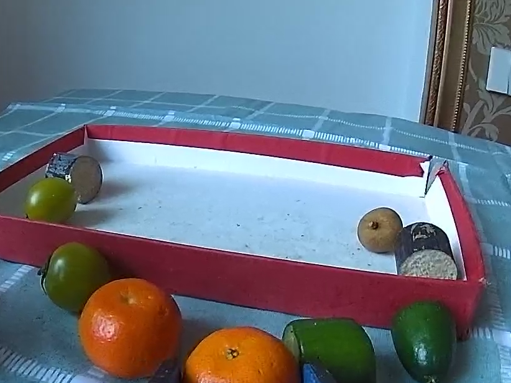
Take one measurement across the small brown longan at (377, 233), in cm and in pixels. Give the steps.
Actual span ≈ 3.0 cm
Opposite edges: (371, 252), (386, 208)
Span in the image = √((386 − 371)² + (252 − 208)²) = 46 px
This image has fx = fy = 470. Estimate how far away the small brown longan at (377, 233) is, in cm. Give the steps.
Distance from the camera = focal length × actual span ÷ span in the image = 470 × 3.0 ÷ 46 = 30.7 cm
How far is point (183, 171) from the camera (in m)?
0.39
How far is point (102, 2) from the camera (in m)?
0.83
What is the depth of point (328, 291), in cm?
22.0
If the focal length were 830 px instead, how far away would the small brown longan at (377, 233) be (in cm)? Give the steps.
Distance from the camera = focal length × actual span ÷ span in the image = 830 × 3.0 ÷ 46 = 54.1 cm
